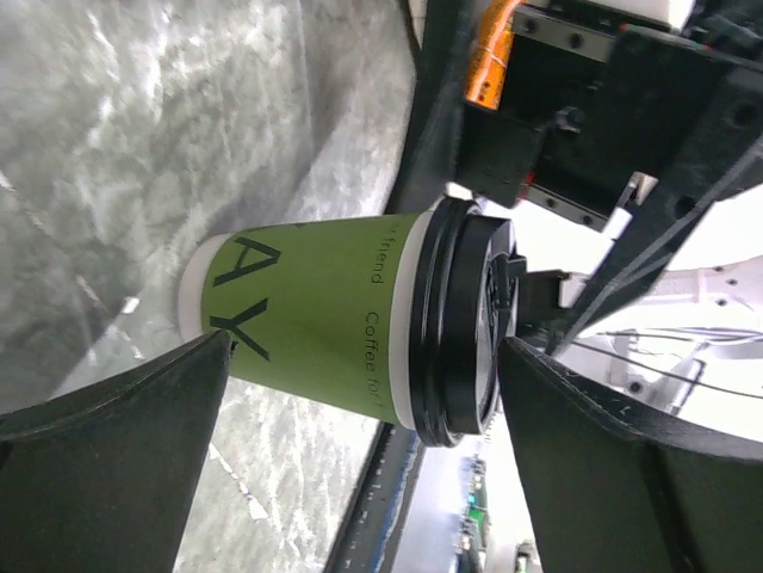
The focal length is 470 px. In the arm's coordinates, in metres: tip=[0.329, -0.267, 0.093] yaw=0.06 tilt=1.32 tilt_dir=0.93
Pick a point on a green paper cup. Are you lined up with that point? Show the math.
Green paper cup: pixel (335, 307)
Where the gripper would land if lowered vertically: (340, 343)
Gap right in the image: about -0.002 m
Gap up in the image: about 0.012 m
Image right, in the arm's axes = (cos(yaw), sin(yaw)) = (cos(0.06), sin(0.06)) = (0.998, 0.060)
Image up, in the arm's axes = (-sin(yaw), cos(yaw)) = (-0.060, 0.998)
Move = gap right * image right + gap up * image up = -0.002 * (0.998, 0.060) + 0.012 * (-0.060, 0.998) = (-0.003, 0.012) m
Target = tip + move = (0.329, -0.267) + (-0.003, 0.012) = (0.326, -0.255) m
Distance to move = sqrt((-0.003)^2 + 0.012^2) = 0.012 m
Lined up (within 0.02 m)? 0.012 < 0.02, so yes
